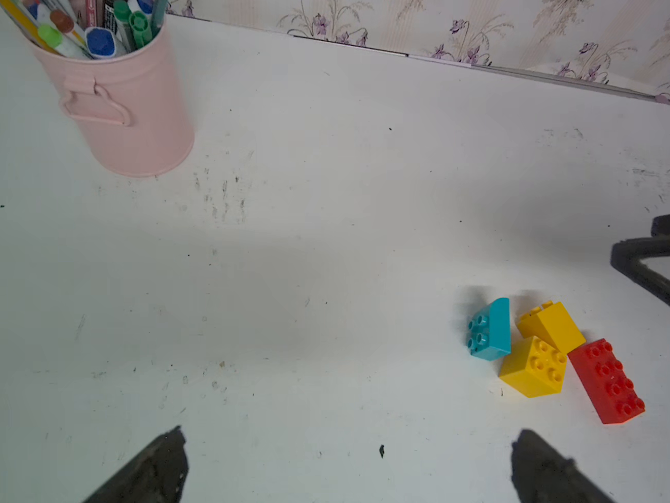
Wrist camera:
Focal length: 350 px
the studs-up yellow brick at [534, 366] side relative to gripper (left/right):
Right.
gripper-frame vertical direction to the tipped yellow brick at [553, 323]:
Down.
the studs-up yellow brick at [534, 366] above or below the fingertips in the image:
Above.
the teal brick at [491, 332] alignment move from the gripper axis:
4.9 in to the right, 4.1 in down.
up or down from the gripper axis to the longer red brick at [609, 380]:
Down.
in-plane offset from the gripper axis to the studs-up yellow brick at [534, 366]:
6.0 in to the right, 4.6 in down.
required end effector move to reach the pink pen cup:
6.8 in to the left, 2.5 in up, 8.7 in forward.
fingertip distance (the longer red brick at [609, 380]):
12.9 in.
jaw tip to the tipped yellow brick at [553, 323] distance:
11.3 in.
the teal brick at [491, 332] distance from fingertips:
9.4 in.
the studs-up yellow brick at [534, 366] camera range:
11.1 in.
